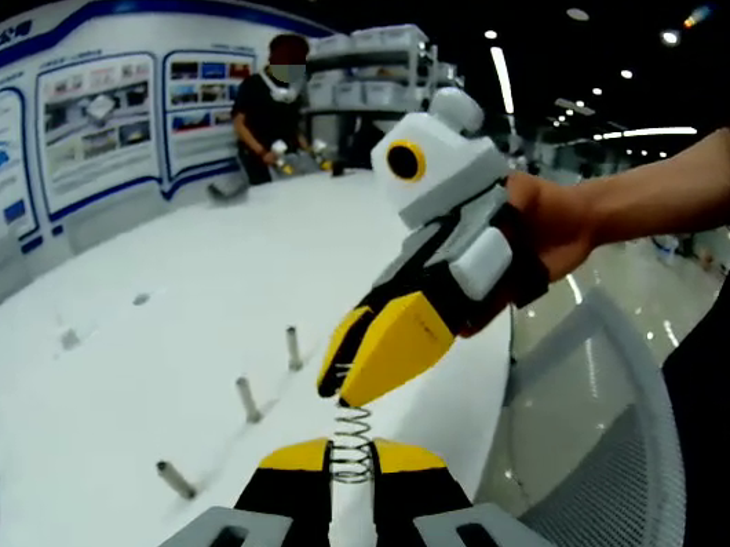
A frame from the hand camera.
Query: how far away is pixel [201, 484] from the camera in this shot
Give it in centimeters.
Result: 18.2 centimeters
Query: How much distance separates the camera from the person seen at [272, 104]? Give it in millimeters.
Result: 1325 millimeters
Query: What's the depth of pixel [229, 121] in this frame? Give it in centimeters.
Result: 215.7 centimeters
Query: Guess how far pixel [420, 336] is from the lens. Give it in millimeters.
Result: 108 millimeters
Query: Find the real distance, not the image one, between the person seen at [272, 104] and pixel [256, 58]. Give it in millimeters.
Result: 1470 millimeters
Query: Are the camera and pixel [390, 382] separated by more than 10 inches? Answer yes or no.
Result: no
